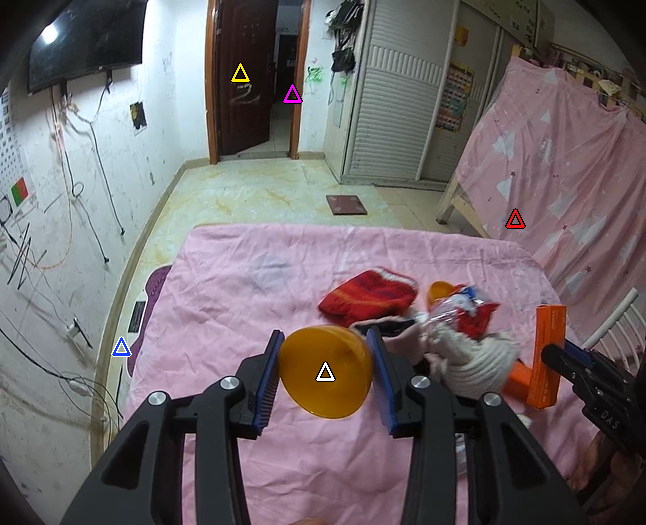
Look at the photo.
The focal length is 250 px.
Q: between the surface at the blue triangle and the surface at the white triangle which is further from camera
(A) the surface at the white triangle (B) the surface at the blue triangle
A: (B) the surface at the blue triangle
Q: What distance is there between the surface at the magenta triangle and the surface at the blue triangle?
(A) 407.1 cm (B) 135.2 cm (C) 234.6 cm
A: (C) 234.6 cm
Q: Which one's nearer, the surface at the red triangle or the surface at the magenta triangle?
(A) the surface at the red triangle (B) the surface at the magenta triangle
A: (A) the surface at the red triangle
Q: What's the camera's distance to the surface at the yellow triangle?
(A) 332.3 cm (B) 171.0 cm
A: (B) 171.0 cm
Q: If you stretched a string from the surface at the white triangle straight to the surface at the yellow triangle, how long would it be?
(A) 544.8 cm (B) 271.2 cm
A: (B) 271.2 cm
